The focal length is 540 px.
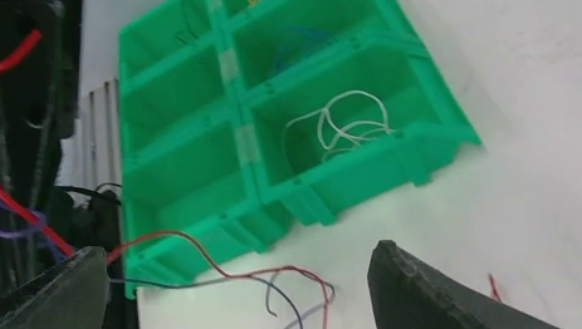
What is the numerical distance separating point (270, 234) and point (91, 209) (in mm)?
273

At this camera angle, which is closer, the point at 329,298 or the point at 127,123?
the point at 329,298

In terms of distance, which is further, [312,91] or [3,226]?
[312,91]

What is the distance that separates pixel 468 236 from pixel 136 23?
19.30 inches

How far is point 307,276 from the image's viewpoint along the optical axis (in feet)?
1.612

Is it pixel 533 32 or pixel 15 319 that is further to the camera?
pixel 533 32

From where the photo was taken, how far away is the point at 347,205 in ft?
1.650

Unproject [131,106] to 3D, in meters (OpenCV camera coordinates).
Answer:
(-0.192, -0.070, 0.640)

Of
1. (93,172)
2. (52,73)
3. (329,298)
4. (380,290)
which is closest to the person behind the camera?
(380,290)

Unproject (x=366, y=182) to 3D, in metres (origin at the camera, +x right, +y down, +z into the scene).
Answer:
(0.064, 0.016, 0.477)

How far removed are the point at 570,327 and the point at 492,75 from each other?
23.7 cm

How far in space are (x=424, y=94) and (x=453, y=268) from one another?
17.7 cm

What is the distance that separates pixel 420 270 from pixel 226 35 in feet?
1.681

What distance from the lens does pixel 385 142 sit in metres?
0.434

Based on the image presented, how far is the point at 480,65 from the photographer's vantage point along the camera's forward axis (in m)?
0.532

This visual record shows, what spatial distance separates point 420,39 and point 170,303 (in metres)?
0.360

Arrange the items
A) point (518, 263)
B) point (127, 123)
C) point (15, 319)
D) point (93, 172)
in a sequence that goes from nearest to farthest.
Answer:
1. point (15, 319)
2. point (518, 263)
3. point (127, 123)
4. point (93, 172)

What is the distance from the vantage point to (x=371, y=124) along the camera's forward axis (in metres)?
0.545

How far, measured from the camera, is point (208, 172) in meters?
0.585

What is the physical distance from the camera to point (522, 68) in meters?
0.513

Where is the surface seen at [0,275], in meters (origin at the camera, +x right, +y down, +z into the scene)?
(-0.108, 0.041, 0.190)

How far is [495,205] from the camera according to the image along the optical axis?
454mm

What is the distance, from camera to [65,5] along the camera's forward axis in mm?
205
